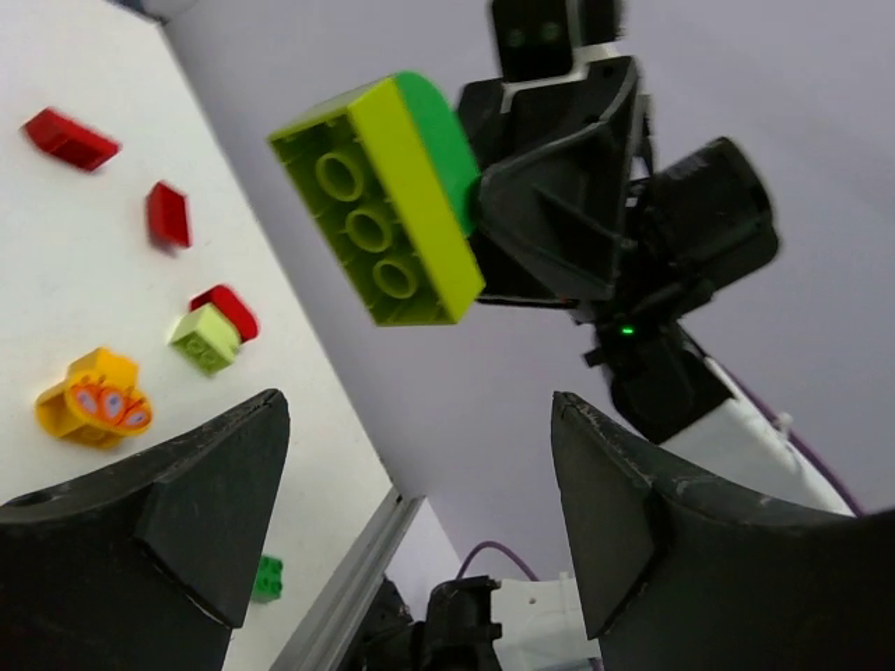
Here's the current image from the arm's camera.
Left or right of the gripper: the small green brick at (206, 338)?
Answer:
left
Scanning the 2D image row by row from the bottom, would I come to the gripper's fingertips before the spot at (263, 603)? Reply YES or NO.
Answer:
NO
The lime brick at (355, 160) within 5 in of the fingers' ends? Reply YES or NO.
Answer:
YES
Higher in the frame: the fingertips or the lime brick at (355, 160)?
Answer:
the lime brick at (355, 160)
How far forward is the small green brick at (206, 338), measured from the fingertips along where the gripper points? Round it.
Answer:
9 in
